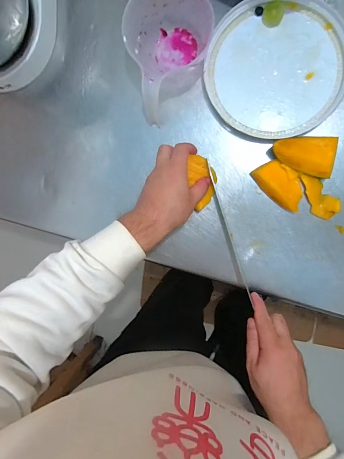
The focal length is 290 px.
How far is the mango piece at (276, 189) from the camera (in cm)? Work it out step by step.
Opposite edges: (251, 172), (298, 210)
Actual span ≈ 9.1 cm
Span in pixels = √((298 - 251)² + (210 - 172)²) = 60 px
Depth = focal length × actual span / span in pixels = 290 × 9.1 / 60 = 44.0 cm
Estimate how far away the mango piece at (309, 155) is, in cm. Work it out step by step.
Opposite edges: (272, 151), (336, 152)
Actual span ≈ 9.5 cm
Span in pixels = √((336 - 272)² + (152 - 151)²) = 64 px
Depth = focal length × actual span / span in pixels = 290 × 9.5 / 64 = 43.0 cm
